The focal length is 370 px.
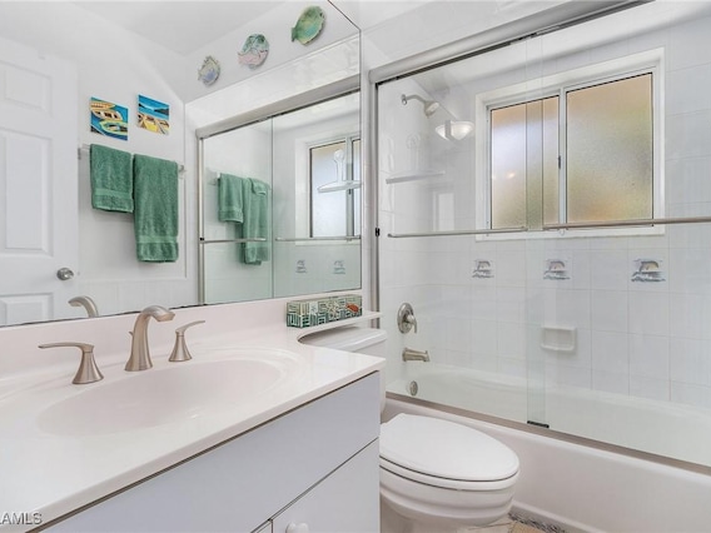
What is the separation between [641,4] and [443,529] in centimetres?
204

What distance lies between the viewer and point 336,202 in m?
1.72

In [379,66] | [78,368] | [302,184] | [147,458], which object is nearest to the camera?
[147,458]

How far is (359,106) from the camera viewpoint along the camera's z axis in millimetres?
1821

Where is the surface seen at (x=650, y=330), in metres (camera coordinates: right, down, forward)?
(1.46, 0.32, 1.81)

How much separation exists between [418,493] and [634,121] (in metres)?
1.97

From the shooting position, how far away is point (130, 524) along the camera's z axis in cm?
43

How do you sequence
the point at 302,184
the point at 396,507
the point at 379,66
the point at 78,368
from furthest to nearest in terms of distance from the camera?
the point at 379,66 > the point at 302,184 > the point at 396,507 > the point at 78,368

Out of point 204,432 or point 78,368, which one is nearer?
point 204,432

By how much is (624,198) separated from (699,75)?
1.96 ft

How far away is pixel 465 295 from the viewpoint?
7.01 ft

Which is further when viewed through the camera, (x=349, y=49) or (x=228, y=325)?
(x=349, y=49)

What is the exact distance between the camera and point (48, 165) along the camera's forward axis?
0.79 meters

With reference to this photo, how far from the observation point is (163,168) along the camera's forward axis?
1.00 m

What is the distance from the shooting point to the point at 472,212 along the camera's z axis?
2.01 m

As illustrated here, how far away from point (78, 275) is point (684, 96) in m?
2.46

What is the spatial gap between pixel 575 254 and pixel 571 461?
1.06 meters

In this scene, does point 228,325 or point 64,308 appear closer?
point 64,308

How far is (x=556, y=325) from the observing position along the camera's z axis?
1.95 m

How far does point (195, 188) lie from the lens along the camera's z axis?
42.1 inches

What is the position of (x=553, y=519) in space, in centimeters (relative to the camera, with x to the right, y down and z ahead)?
(72, 92, 133)

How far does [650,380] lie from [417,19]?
211 centimetres

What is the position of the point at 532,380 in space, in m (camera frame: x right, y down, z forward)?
(0.90, 0.58, 1.86)
